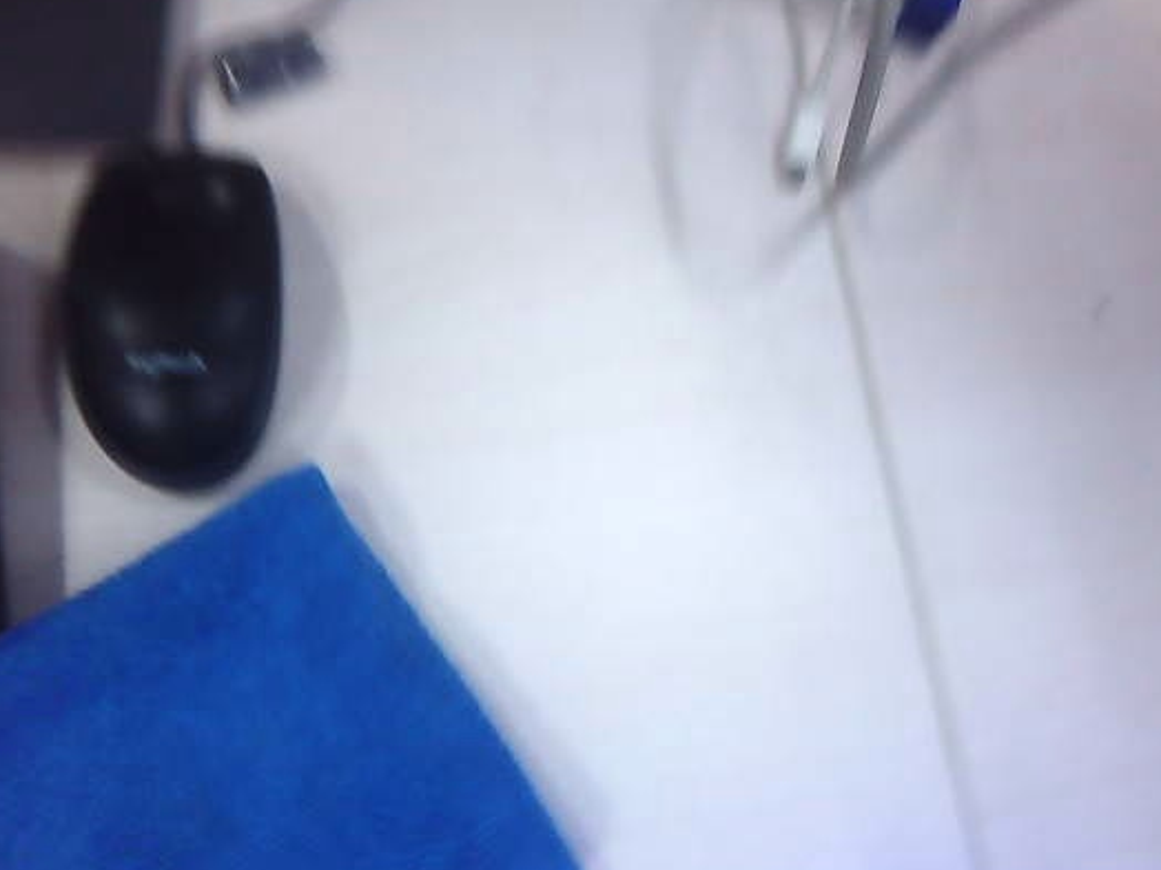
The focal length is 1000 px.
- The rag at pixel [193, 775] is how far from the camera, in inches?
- 10.8 in
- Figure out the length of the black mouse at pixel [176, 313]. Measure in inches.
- 4.2 in
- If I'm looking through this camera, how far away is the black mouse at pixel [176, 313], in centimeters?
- 28.4 cm
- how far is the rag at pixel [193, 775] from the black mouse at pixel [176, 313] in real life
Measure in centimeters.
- 12.8 cm
